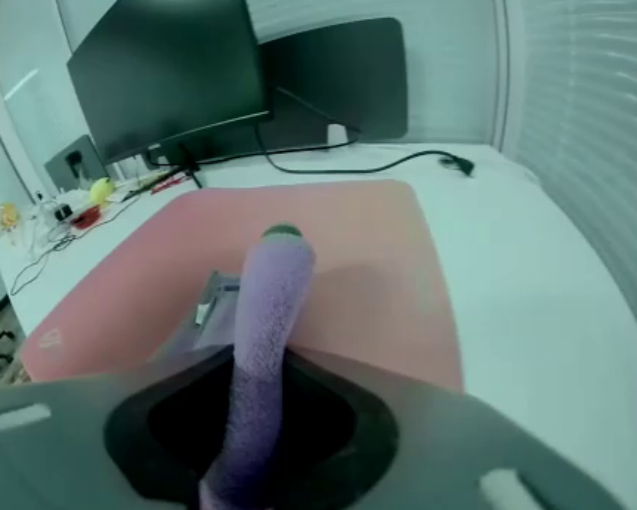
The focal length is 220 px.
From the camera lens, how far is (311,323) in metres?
0.182

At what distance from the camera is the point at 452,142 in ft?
1.584

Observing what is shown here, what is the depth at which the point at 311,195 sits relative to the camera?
0.343 m

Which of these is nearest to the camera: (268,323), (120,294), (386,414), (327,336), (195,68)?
(386,414)

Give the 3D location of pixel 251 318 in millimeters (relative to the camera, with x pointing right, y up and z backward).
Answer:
(-28, -29, -94)

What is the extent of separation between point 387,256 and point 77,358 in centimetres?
35.2

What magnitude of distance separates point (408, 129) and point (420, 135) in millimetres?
32

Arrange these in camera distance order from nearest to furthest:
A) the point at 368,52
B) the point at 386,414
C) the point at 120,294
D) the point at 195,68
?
the point at 386,414 < the point at 120,294 < the point at 195,68 < the point at 368,52

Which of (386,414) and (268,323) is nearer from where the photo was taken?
(386,414)

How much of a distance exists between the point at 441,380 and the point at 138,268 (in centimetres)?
35.7

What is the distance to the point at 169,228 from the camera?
0.322 m

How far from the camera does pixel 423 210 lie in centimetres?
28.8

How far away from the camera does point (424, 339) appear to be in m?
0.165

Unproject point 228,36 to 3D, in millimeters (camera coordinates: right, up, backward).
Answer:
(-125, 360, -251)

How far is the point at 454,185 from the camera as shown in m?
0.329

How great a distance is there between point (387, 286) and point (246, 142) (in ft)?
1.799

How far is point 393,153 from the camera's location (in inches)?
17.90

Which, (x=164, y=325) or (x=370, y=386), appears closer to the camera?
(x=370, y=386)

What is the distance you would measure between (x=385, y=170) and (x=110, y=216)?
2.161ft

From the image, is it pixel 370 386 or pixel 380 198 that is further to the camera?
pixel 380 198

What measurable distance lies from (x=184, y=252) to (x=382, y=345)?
0.850 feet

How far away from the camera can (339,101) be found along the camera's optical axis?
17.09 inches

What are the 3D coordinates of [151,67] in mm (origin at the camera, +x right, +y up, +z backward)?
(-323, 395, -287)
